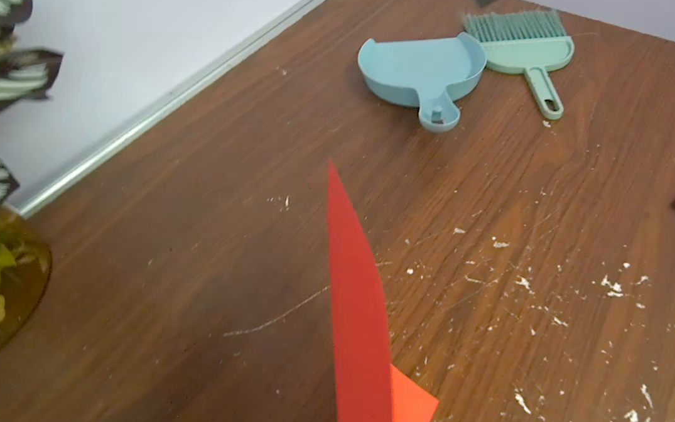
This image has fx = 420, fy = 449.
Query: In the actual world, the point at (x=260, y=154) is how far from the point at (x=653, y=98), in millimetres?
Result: Approximately 425 mm.
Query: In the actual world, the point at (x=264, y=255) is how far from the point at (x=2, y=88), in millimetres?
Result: Approximately 199 mm.
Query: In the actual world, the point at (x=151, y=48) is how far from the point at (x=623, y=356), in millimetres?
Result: Approximately 515 mm.
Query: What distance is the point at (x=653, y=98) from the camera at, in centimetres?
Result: Roughly 42 cm from the viewpoint.
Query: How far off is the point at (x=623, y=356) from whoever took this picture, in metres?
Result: Somewhere near 0.28 m.
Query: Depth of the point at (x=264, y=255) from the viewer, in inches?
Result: Looks like 14 in.
